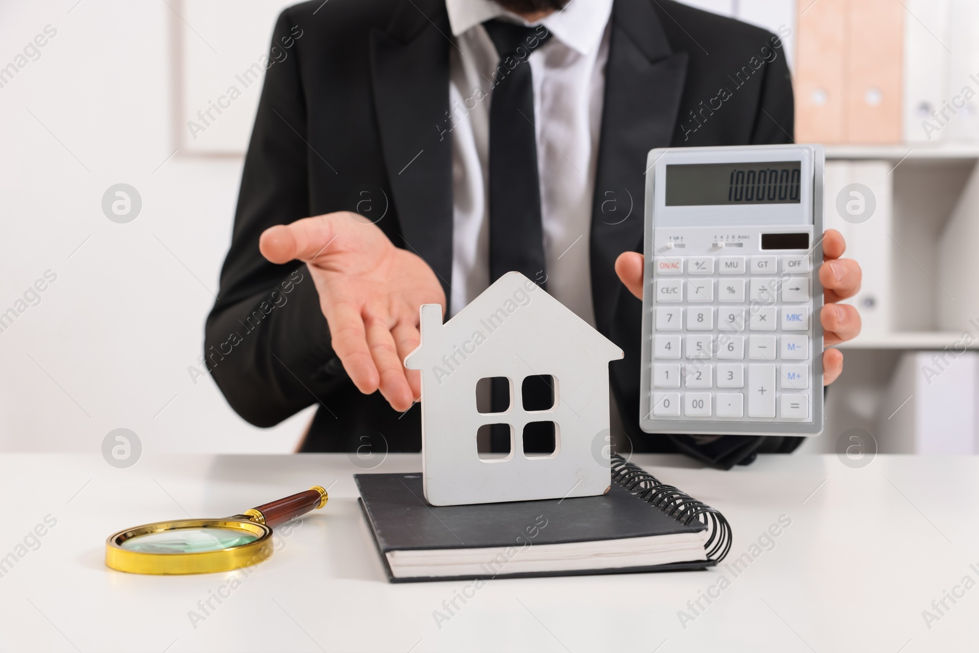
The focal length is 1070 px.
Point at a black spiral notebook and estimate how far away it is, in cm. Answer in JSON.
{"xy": [541, 532], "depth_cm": 58.4}
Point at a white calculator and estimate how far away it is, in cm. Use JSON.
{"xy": [733, 292], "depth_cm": 75.4}
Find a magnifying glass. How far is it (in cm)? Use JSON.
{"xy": [208, 538], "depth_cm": 59.3}
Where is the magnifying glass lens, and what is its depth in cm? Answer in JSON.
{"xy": [188, 540], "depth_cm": 59.0}
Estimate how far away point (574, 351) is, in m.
0.664
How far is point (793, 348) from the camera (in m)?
0.744
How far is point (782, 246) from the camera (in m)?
0.756
